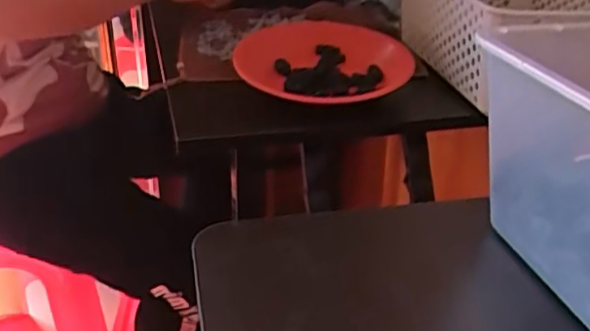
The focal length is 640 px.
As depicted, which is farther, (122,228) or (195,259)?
(122,228)

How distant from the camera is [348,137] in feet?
2.201

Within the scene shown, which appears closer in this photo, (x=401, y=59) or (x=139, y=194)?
(x=401, y=59)

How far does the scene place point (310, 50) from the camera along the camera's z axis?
2.548 ft

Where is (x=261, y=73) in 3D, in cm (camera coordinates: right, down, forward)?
(-3.9, -10.7, 74.1)

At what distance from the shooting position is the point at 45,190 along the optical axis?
0.927 meters

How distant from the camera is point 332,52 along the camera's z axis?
30.25 inches

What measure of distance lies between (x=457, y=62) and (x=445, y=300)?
1.186 ft

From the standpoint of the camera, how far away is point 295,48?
30.00 inches

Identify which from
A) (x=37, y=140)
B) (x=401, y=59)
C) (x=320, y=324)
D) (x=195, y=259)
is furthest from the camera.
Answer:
(x=37, y=140)

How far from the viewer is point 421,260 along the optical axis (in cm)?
45.7

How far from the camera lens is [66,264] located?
94.5 centimetres

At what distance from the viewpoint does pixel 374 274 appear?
1.414 ft

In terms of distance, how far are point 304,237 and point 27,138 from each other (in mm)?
619

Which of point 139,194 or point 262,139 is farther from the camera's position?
point 139,194

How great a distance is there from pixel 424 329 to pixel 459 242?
0.093 meters

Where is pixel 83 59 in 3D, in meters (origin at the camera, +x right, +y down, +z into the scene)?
(-0.346, -0.174, 1.050)

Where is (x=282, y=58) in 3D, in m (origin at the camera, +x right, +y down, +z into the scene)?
(-0.014, -0.127, 0.757)

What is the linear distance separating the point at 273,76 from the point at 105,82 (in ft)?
1.447

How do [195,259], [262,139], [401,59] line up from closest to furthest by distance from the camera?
[195,259] < [262,139] < [401,59]

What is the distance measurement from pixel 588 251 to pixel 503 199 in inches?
3.85

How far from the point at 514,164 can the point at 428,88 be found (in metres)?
0.315

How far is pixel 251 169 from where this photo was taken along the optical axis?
0.673 meters
